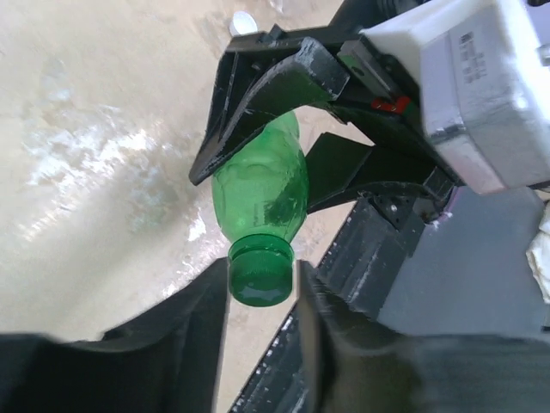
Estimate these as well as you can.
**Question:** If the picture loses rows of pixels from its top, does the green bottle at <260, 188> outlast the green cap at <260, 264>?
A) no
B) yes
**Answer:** A)

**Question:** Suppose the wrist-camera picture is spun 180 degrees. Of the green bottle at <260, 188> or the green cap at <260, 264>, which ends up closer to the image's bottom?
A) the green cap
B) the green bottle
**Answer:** B)

